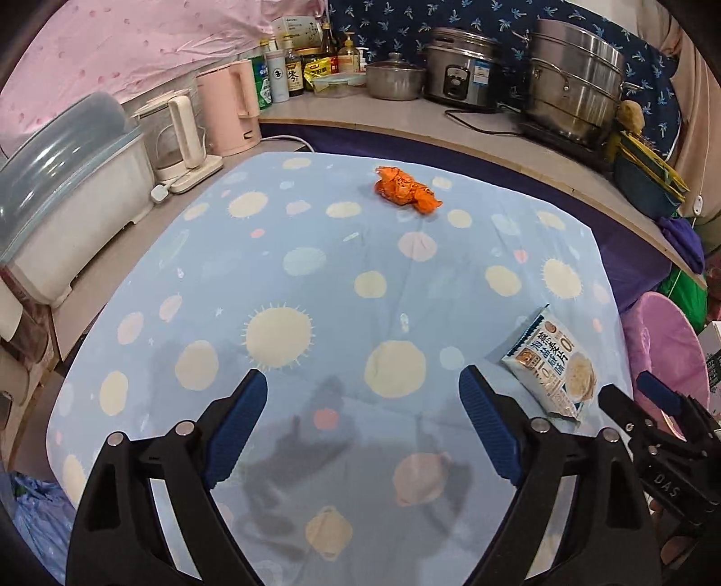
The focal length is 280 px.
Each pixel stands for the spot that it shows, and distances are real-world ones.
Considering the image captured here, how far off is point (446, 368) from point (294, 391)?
0.424 ft

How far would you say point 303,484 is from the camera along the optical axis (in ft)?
0.541

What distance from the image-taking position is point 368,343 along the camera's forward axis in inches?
9.39

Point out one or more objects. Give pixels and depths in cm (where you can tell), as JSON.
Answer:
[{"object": "kettle", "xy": [180, 131], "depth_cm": 40.3}, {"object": "rice cooker", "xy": [464, 72], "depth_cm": 54.2}, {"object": "clear lid", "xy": [67, 193]}, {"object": "counter", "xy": [448, 124], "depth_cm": 53.8}, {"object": "pink jug", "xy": [230, 105], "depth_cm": 49.1}, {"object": "crumpled orange wrapper", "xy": [405, 192], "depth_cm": 33.3}]

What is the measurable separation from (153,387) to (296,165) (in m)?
0.411

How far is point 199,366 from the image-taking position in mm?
219

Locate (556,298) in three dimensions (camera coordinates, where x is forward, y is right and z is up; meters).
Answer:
(0.267, 0.230, -0.007)

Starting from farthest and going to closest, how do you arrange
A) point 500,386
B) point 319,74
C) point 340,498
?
point 319,74 → point 500,386 → point 340,498

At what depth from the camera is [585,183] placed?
411mm

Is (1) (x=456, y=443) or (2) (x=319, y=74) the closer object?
(1) (x=456, y=443)

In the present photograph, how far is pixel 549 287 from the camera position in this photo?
0.277 meters

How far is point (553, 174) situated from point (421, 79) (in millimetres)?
501

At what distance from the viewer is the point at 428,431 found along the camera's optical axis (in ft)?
0.626

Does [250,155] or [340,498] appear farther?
[250,155]

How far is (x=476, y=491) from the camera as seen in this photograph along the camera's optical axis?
0.158 m

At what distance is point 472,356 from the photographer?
230mm

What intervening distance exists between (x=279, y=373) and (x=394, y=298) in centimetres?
12.9

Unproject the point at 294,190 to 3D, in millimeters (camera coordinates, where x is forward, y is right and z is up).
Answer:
(392, -102, 153)
